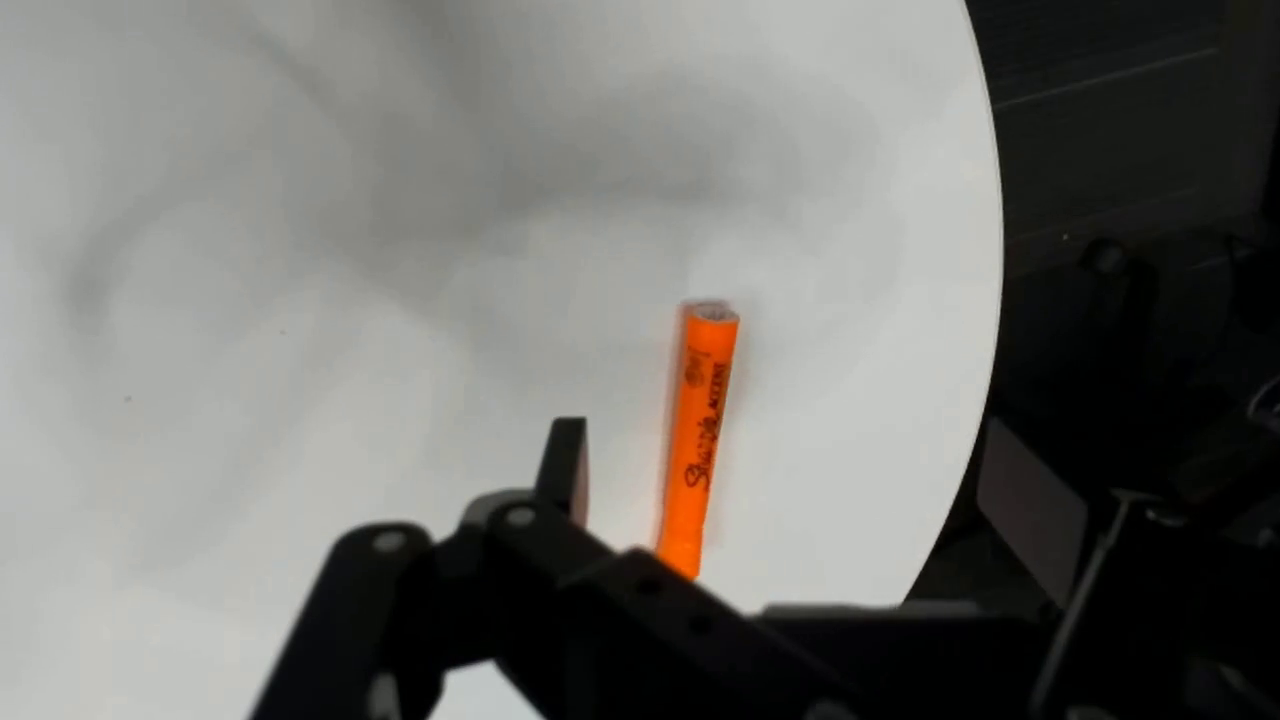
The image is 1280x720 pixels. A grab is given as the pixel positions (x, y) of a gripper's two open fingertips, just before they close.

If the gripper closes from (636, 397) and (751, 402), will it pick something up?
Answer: Yes

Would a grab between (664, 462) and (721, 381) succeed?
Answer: No

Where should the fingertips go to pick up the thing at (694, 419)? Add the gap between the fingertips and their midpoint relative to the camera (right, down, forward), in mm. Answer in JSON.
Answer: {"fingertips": [[641, 439], [737, 438]], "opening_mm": 38, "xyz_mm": [17, 29, 280]}

